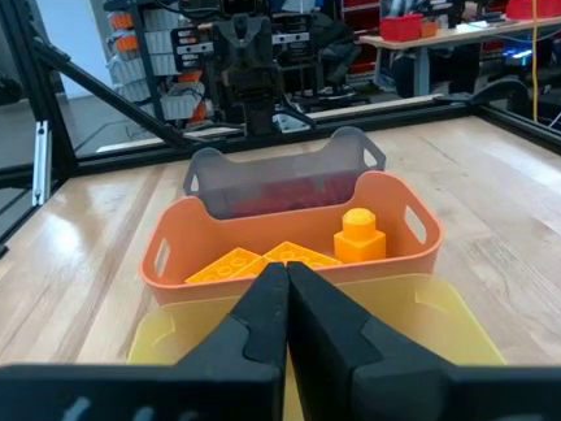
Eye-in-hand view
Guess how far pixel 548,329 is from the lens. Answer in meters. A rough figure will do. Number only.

0.30

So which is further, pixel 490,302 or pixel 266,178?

pixel 266,178

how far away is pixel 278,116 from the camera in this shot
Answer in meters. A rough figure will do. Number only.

0.76

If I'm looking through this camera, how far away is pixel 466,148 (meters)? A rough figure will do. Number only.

0.61

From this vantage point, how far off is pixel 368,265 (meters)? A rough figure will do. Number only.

0.25

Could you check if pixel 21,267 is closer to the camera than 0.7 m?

yes

